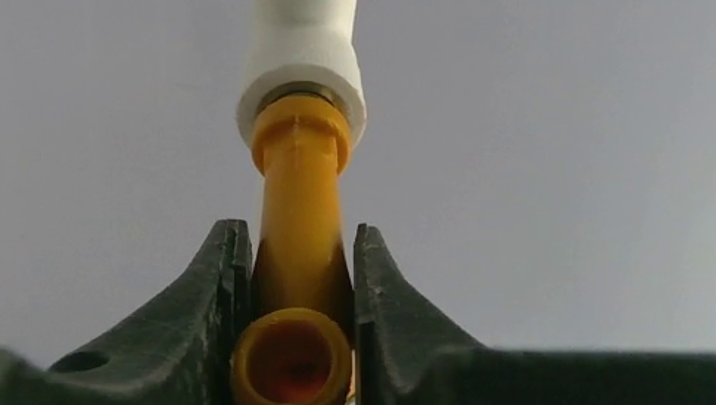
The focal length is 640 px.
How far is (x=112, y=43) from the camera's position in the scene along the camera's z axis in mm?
562

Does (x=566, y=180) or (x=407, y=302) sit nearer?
(x=407, y=302)

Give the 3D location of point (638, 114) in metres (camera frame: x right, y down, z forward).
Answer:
(0.284, -0.091, 0.655)

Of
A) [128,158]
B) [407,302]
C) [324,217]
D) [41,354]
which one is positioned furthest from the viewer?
[41,354]

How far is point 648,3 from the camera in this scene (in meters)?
0.614

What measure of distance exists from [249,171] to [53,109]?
19.1 centimetres

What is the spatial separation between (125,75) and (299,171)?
48.1cm

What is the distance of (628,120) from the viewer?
0.656 meters

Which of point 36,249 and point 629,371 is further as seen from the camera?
point 36,249

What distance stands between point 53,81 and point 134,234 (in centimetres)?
16.7

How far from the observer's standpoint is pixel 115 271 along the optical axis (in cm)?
64.1

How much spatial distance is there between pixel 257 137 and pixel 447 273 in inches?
21.48

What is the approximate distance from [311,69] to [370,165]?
0.464m

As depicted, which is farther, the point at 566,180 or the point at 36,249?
the point at 566,180

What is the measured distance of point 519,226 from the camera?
685 millimetres

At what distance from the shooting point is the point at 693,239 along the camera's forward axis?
717 mm

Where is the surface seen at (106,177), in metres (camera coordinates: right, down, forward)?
(-0.242, -0.024, 0.605)

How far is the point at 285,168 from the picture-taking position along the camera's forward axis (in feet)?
0.508

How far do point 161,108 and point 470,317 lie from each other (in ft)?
1.300

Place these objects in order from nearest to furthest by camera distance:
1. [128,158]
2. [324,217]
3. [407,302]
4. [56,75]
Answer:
1. [407,302]
2. [324,217]
3. [56,75]
4. [128,158]

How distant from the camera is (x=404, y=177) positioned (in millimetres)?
648

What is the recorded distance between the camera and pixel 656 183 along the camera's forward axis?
68.6 centimetres

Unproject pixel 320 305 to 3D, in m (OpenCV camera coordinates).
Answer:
(-0.006, 0.015, 0.094)
